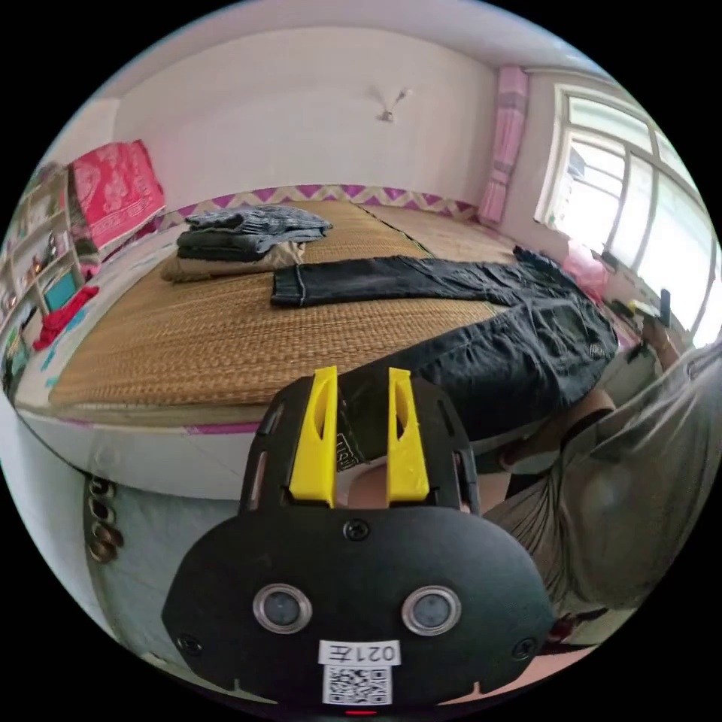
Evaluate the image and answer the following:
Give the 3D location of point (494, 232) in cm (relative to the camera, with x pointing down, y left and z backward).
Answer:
(-193.4, -186.9, -231.5)

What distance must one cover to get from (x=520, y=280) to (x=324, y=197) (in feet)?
9.430

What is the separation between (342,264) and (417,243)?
0.604 metres

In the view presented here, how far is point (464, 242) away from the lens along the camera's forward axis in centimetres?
132.2

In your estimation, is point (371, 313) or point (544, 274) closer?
point (371, 313)

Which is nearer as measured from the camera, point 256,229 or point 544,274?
point 256,229

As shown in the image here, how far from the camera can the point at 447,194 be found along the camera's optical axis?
259.9cm

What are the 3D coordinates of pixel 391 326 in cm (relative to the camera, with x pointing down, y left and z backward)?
(-9.1, -6.0, -45.4)

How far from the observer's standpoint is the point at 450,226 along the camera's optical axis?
6.225ft

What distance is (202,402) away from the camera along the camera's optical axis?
0.296m

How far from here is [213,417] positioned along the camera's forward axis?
313mm

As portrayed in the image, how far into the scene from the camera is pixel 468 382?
34.3cm

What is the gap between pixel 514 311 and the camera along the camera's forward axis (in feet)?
1.773

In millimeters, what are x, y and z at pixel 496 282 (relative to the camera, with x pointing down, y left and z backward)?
(-376, -583, -777)

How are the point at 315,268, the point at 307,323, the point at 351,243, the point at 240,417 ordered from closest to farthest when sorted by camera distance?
the point at 240,417
the point at 307,323
the point at 315,268
the point at 351,243

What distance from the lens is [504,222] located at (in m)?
2.394

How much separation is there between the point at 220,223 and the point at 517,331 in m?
0.921

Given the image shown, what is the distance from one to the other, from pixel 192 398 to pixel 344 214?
1.852 meters

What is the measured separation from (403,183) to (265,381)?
3578mm

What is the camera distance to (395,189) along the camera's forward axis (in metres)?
2.484

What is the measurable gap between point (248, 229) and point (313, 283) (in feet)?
0.908

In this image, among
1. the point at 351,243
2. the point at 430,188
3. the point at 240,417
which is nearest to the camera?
the point at 240,417

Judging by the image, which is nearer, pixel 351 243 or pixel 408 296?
pixel 408 296
